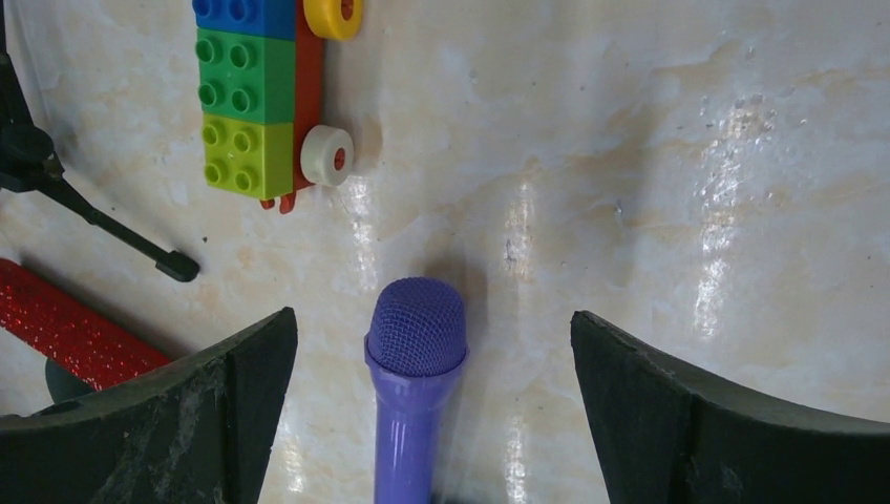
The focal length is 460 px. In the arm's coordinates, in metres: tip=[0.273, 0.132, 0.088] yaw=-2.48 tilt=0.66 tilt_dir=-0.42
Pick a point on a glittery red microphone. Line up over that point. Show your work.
Glittery red microphone: pixel (69, 333)
Spot straight below the gripper: (490, 254)
Offset right in the picture: about -0.282 m
Offset up in the picture: about -0.079 m
Picture right, in the arm's axes = (cos(yaw), sin(yaw)) = (cos(-2.48), sin(-2.48)) = (-0.789, -0.614)
Picture up, in the arm's axes = (-sin(yaw), cos(yaw)) = (0.614, -0.789)
Move = offset right * picture right + offset up * picture up = -0.282 * (-0.789, -0.614) + (-0.079) * (0.614, -0.789) = (0.174, 0.235) m
Target = tip + move = (0.273, 0.132) + (0.174, 0.235) = (0.447, 0.367) m
Distance to move = sqrt(0.174^2 + 0.235^2) = 0.292 m
Already lined up (within 0.02 m)? 0.292 >= 0.02, so no
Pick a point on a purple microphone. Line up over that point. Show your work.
Purple microphone: pixel (416, 341)
Spot straight below the gripper: (490, 254)
Offset right in the picture: about -0.021 m
Offset up in the picture: about -0.028 m
Picture right, in the arm's axes = (cos(yaw), sin(yaw)) = (cos(-2.48), sin(-2.48)) = (-0.789, -0.614)
Picture up, in the arm's axes = (-sin(yaw), cos(yaw)) = (0.614, -0.789)
Move = offset right * picture right + offset up * picture up = -0.021 * (-0.789, -0.614) + (-0.028) * (0.614, -0.789) = (-0.001, 0.035) m
Target = tip + move = (0.273, 0.132) + (-0.001, 0.035) = (0.272, 0.167) m
Distance to move = sqrt((-0.001)^2 + 0.035^2) = 0.035 m
Already lined up (within 0.02 m)? 0.035 >= 0.02, so no
